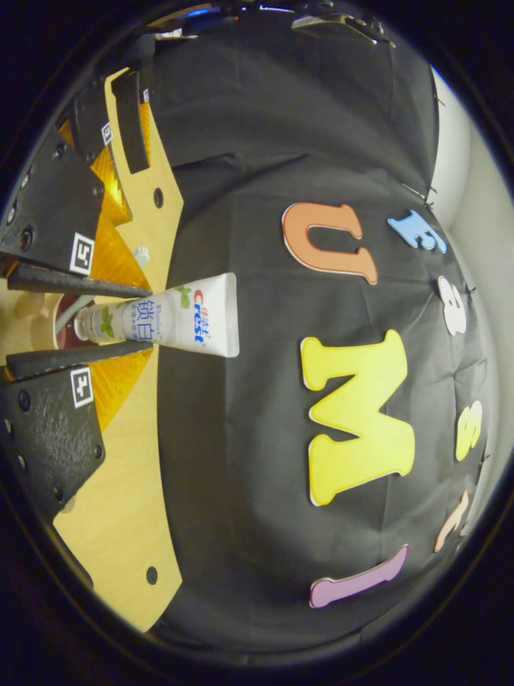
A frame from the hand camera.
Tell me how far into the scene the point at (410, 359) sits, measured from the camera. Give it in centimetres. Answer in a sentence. I'd estimate 46.7 cm.
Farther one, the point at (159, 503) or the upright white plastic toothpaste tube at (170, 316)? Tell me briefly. Probably the point at (159, 503).
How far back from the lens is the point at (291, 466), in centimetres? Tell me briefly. About 38.3 cm from the camera.
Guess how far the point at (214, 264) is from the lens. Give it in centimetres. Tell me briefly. About 50.2 cm.
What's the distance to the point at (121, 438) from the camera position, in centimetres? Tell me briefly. Maybe 29.0 cm.
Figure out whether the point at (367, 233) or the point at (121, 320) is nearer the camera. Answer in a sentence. That would be the point at (121, 320).
